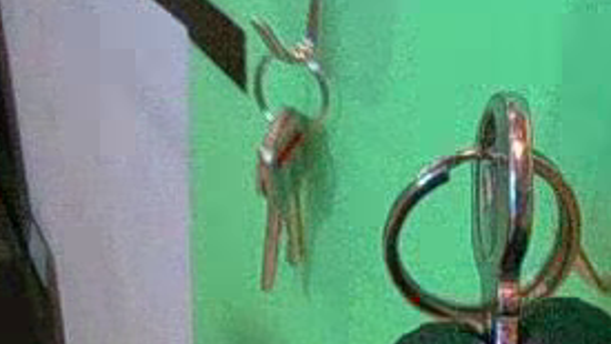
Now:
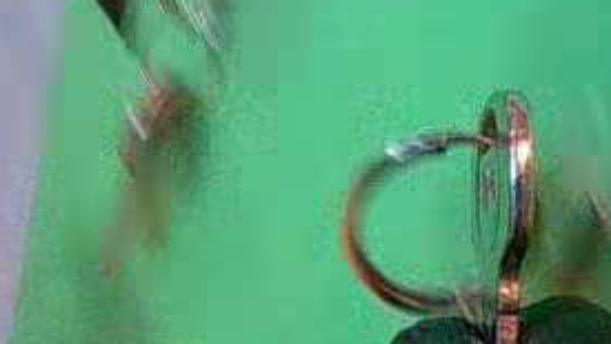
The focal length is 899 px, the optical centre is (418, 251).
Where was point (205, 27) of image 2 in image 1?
[308, 59]
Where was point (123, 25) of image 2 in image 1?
[239, 76]
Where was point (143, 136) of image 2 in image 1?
[271, 160]
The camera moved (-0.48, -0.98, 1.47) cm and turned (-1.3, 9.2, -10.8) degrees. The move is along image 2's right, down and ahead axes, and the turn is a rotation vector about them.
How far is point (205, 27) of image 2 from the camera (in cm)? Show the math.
Match in image 1: (308, 59)
Lens distortion: small
Without the rotation = (308, 59) rotated by (1.3, -9.2, 10.8) degrees = (199, 0)
Shift in y = 0 - 27 = -27 px
Pixels from centre = 0 - 251 = -251 px
Depth = (focal length * move down - pixels from centre * move ahead) / shift = (899 * (-0.98) - (-251) * 1.47) / (-27) = (-881.02 - (-368.97)) / (-27) = -512.05 / (-27) = 19.0 cm
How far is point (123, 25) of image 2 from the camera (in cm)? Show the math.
Match in image 1: (239, 76)
Lens distortion: small
Without the rotation = (239, 76) rotated by (1.3, -9.2, 10.8) degrees = (123, 1)
Shift in y = 1 - 25 = -24 px
Pixels from centre = 1 - 251 = -250 px
Depth = (focal length * move down - pixels from centre * move ahead) / shift = (899 * (-0.98) - (-250) * 1.47) / (-24) = (-881.02 - (-367.5)) / (-24) = -513.52 / (-24) = 21.4 cm
